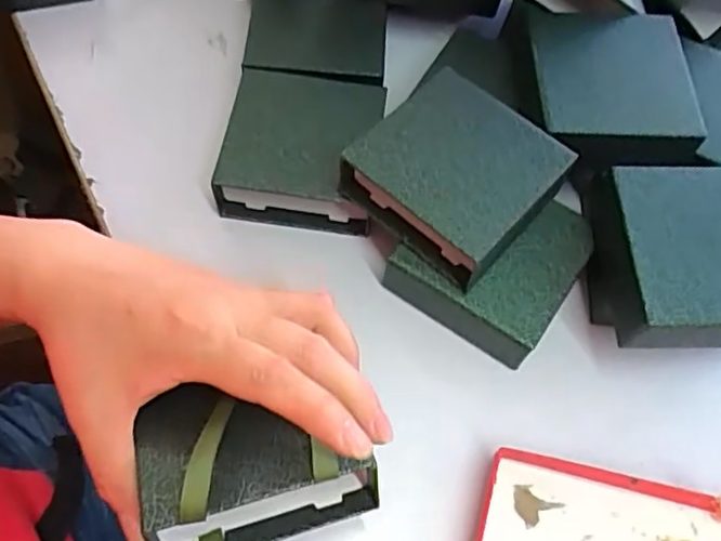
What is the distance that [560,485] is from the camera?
343 mm

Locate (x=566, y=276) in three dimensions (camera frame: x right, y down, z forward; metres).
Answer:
(0.113, 0.003, 0.367)

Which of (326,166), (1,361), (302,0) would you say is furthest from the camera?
(1,361)

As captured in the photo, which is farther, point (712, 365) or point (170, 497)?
point (712, 365)

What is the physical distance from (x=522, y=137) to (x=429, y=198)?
65 millimetres

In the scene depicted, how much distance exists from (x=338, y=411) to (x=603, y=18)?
0.991 ft

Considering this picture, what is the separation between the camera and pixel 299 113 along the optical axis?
0.407 meters

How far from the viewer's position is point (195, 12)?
478 mm

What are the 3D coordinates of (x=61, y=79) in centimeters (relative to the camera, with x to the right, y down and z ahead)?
(-20.3, -12.9, 45.2)

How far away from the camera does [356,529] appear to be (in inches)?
13.38

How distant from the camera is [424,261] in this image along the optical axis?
0.365m

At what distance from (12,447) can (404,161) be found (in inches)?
13.43

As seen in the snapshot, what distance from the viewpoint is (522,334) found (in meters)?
0.348

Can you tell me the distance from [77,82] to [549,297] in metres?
0.342

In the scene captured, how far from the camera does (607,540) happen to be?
1.089 feet

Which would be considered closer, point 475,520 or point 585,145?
point 475,520

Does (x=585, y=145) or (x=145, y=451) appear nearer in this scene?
(x=145, y=451)

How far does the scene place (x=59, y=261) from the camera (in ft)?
0.954

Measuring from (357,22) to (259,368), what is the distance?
0.304 m

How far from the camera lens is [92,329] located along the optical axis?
0.925 feet

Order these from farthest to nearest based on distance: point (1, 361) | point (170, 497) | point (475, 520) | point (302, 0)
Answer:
point (1, 361) → point (302, 0) → point (475, 520) → point (170, 497)

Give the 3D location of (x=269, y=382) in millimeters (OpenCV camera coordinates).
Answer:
(-35, 42, 252)

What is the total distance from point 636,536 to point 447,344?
0.136 metres
